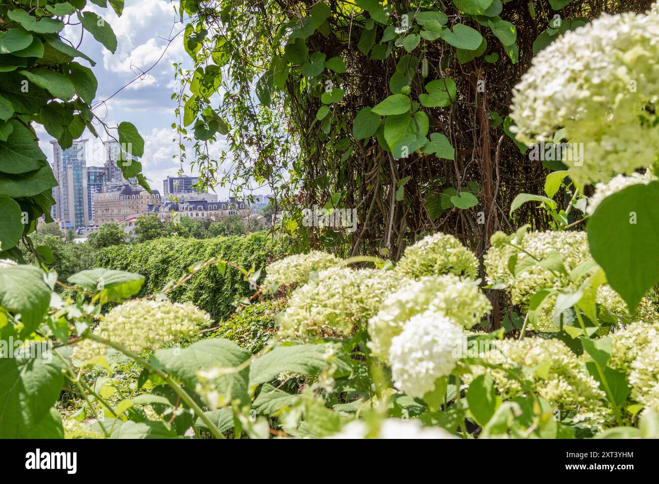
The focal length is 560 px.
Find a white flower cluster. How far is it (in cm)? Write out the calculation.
Position in the image: (546, 374)
Endpoints: (485, 356), (603, 392)
Span in pixels = sqrt((603 - 485)^2 + (392 - 356)^2) = 123 px
Real span: about 18.0 cm
Distance from the camera = focal length * real span / span in pixels = 560 * 18.0 / 123 = 82.0 cm
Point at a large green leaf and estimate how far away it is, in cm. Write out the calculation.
Position in the image: (289, 362)
Endpoints: (249, 372), (339, 360)
Span in pixels = sqrt((339 - 249)^2 + (372 - 360)^2) = 91 px
Real span: about 13.5 cm
Distance from the camera = focal length * real span / span in pixels = 560 * 13.5 / 91 = 83.1 cm
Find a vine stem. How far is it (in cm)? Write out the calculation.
Position in the image: (167, 380)
Endpoints: (92, 333), (225, 437)
Span in pixels = sqrt((225 - 92)^2 + (437 - 333)^2) = 169 px
Real span: about 22.6 cm
Distance from the camera = focal length * real span / span in pixels = 560 * 22.6 / 169 = 74.9 cm
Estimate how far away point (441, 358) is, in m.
0.660
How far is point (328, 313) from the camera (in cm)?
89.3
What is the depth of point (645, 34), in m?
0.646
